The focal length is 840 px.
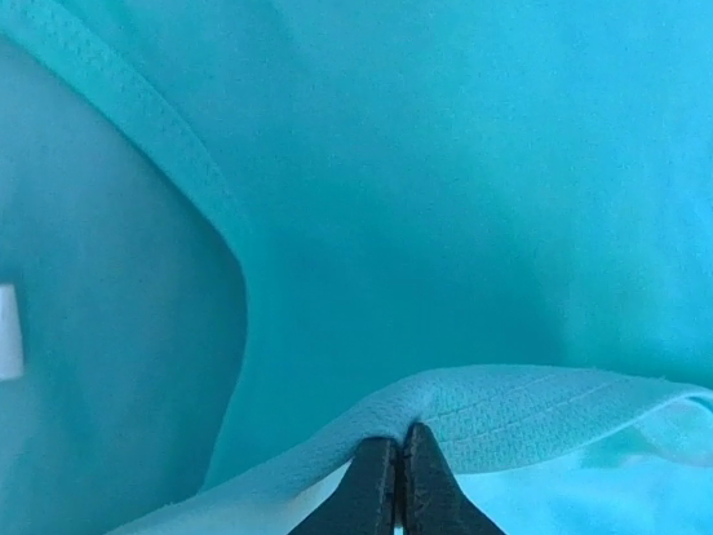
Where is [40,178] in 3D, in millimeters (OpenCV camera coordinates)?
(-84, -23, 231)

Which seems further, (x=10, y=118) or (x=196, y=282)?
(x=196, y=282)

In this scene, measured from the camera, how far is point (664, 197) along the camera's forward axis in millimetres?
302

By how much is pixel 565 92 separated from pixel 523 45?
0.072 feet

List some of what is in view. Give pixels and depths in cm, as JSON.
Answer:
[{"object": "green t-shirt", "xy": [634, 118], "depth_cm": 29.2}]

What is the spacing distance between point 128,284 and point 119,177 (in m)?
0.03

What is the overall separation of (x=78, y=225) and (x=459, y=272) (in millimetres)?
119

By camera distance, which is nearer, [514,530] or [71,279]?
[71,279]

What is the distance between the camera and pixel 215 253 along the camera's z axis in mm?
250

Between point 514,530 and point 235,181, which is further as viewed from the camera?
point 514,530

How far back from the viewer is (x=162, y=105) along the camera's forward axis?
9.33 inches

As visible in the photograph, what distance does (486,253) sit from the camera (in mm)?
281

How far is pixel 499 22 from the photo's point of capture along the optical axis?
26.9cm

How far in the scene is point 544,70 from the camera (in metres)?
0.28

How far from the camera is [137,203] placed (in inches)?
9.47

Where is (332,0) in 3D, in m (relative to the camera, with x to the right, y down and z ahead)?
(-0.006, -0.077, 0.250)

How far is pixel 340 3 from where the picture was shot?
0.823ft

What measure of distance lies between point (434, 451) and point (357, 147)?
0.15 metres
